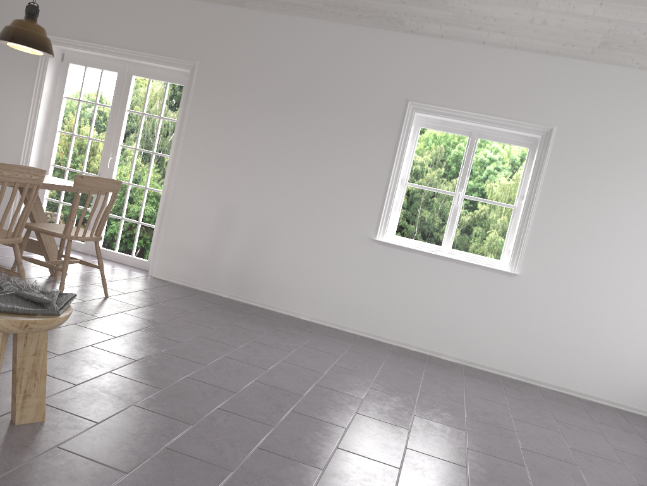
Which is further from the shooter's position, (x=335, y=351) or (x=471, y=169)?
(x=471, y=169)

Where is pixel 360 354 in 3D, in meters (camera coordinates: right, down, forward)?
(0.29, 0.86, 4.33)

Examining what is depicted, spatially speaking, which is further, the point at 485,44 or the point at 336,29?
the point at 336,29

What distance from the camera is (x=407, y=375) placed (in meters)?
4.04

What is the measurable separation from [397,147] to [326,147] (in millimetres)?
625

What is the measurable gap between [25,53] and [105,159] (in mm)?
1334

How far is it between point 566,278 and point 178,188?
11.6 feet

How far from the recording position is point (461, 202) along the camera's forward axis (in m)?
4.92

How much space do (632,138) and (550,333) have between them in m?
1.68

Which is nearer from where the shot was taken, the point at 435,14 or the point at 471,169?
the point at 435,14

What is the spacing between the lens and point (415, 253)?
483 centimetres

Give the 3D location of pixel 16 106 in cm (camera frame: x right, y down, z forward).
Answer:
(-315, -140, 575)

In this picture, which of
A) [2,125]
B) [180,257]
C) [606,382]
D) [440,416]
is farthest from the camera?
[2,125]

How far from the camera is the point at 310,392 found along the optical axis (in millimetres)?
3239

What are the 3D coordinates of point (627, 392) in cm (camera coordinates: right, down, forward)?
(242, 119, 447)

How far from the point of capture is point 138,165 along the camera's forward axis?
5.67m

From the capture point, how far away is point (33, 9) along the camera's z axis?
4297 mm

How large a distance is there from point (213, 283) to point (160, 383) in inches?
96.4

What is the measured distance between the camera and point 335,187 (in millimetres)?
4983

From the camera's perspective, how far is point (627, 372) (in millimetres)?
4462

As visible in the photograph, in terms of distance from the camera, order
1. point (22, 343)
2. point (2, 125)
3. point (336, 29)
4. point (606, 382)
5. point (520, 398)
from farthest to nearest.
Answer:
1. point (2, 125)
2. point (336, 29)
3. point (606, 382)
4. point (520, 398)
5. point (22, 343)

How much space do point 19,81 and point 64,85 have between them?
1.39ft

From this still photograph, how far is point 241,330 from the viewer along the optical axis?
13.8ft
